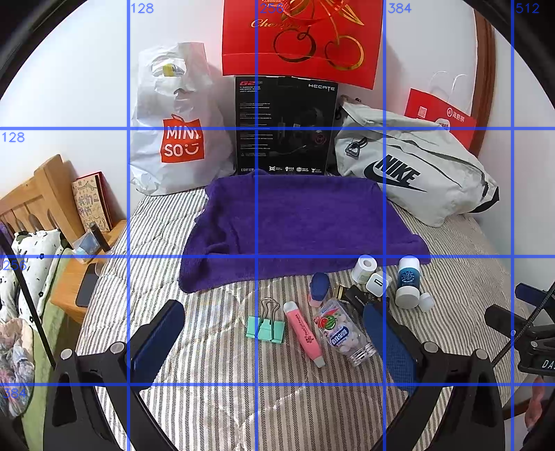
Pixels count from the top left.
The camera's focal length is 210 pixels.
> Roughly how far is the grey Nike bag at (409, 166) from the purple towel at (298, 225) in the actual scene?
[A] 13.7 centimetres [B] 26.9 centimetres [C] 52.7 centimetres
B
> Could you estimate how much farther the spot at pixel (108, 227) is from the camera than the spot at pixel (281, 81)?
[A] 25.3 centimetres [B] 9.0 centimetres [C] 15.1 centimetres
A
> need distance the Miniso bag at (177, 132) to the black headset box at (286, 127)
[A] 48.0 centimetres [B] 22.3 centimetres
B
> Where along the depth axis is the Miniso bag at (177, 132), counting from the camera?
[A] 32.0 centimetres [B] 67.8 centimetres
A
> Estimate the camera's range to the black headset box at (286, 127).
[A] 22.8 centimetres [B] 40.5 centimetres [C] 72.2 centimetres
B
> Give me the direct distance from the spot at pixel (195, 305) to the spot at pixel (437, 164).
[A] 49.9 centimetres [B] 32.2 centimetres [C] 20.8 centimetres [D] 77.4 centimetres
A
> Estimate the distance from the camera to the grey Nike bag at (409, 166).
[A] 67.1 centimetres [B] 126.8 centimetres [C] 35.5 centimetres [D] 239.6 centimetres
C
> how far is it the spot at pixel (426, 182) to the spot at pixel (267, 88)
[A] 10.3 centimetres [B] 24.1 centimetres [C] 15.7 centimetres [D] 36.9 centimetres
D
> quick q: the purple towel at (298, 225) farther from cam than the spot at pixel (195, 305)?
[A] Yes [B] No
A
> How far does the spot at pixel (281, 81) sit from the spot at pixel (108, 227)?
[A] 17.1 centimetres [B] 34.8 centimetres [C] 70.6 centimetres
C
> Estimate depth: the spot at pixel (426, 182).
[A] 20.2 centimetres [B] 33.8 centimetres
B
